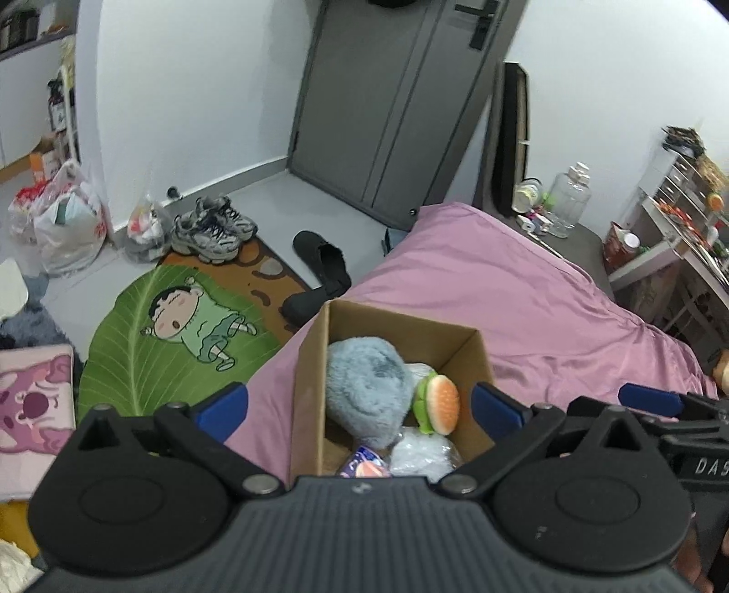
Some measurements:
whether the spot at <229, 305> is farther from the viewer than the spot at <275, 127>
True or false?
false

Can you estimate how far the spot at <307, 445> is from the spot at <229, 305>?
81.0 cm

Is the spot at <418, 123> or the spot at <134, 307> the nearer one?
the spot at <134, 307>

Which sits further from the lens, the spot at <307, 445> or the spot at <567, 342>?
the spot at <567, 342>

